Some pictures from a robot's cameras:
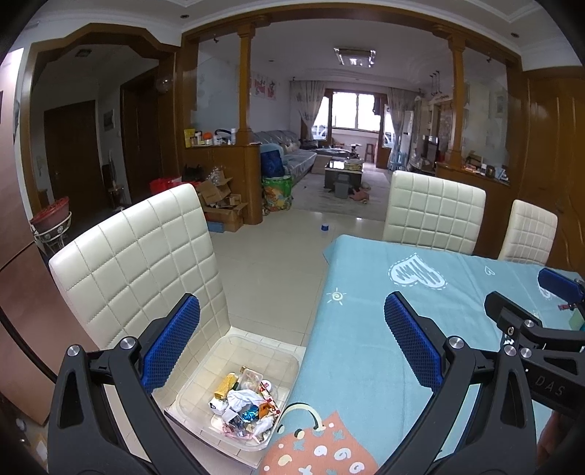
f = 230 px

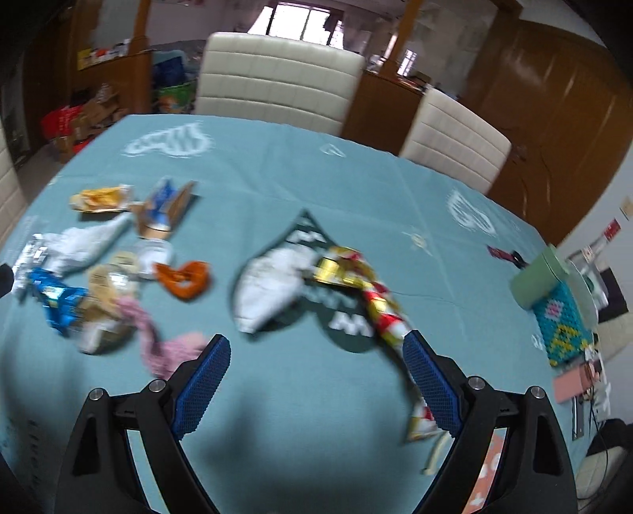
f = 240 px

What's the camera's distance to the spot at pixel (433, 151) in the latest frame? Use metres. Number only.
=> 0.61
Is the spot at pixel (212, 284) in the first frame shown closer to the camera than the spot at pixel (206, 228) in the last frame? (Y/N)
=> N
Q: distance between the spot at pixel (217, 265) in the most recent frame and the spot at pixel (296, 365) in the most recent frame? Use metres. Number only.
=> 0.11
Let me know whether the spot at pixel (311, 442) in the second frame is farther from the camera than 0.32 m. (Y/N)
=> N
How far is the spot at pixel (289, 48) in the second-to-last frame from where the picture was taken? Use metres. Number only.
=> 2.99
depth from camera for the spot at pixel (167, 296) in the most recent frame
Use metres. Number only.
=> 0.18
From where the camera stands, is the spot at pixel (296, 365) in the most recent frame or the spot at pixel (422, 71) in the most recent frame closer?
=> spot at pixel (296, 365) in the most recent frame
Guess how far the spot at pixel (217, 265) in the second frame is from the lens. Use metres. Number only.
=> 0.21
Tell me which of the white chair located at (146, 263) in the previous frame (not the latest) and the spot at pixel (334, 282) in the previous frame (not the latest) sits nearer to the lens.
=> white chair located at (146, 263) in the previous frame (not the latest)
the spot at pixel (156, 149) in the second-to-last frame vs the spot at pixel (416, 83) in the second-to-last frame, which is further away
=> spot at pixel (416, 83) in the second-to-last frame
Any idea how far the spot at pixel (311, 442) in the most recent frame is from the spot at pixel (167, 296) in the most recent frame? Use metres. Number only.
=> 0.16
